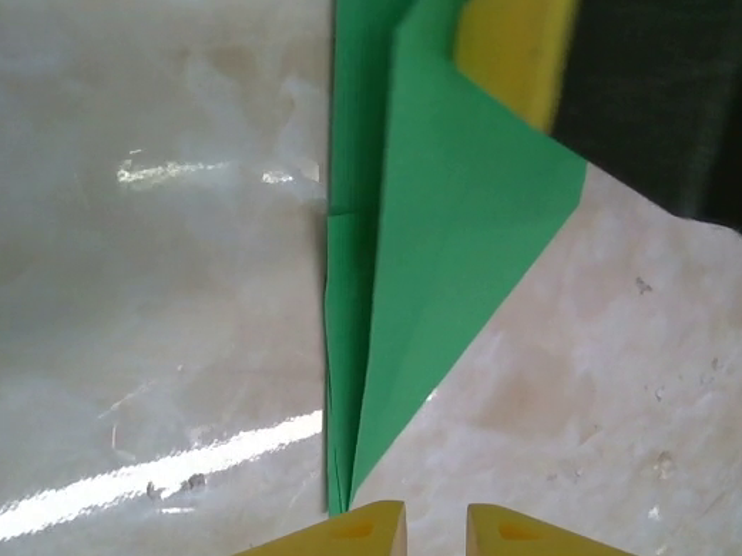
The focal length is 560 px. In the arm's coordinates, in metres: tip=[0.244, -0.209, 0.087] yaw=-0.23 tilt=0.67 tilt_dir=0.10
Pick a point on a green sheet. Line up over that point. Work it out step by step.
Green sheet: at (479, 190)
Spot straight below the gripper: (277, 397)
Gap right in the image ≈ 0.066 m
Gap up in the image ≈ 0.053 m
Image right, in the arm's axes = (cos(yaw), sin(yaw)) = (cos(-0.23), sin(-0.23)) = (0.974, -0.228)
Image up, in the arm's axes = (-sin(yaw), cos(yaw)) = (0.228, 0.974)
Move = gap right × image right + gap up × image up = 0.066 × (0.974, -0.228) + 0.053 × (0.228, 0.974) = (0.076, 0.037) m
Target = tip + move = (0.244, -0.209) + (0.076, 0.037) = (0.320, -0.172) m
Length of the move = √(0.076² + 0.037²) = 0.085 m
Lined up to begin with (within 0.02 m)? 0.085 ≥ 0.02, so no
